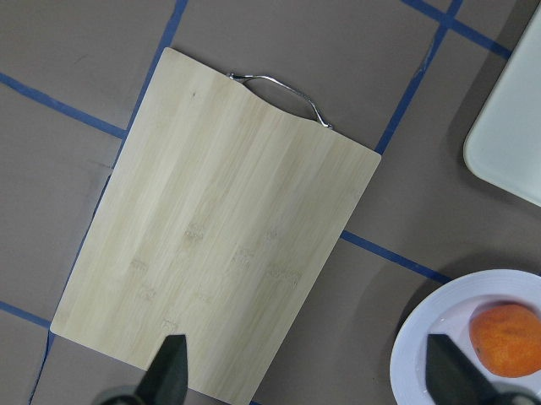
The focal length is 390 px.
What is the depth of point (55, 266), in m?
0.430
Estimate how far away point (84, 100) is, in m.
0.394
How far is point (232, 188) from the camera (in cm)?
40.9
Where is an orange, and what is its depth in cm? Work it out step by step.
Pixel: (505, 331)
Opposite edges: (505, 305), (505, 376)
Size in pixels = 376 − 305 = 71 px
True size ≈ 7.3 cm
Distance = focal length × true size ÷ size in pixels = 390 × 7.3 ÷ 71 = 40.1 cm
